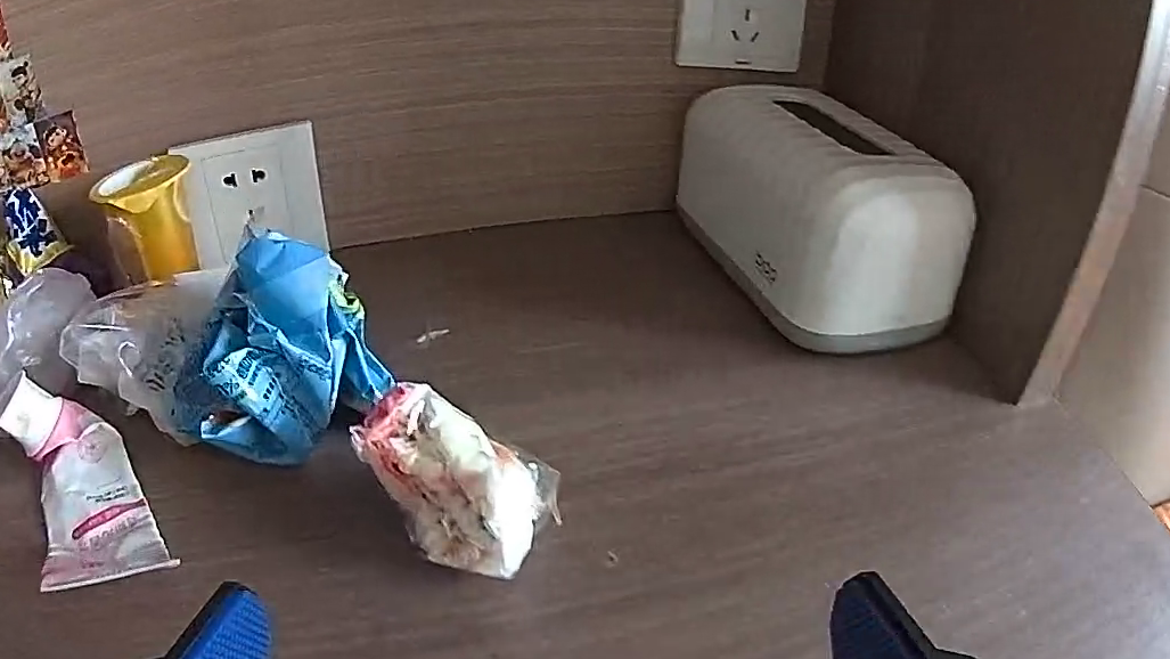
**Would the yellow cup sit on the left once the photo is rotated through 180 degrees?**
No

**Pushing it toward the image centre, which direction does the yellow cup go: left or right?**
Right

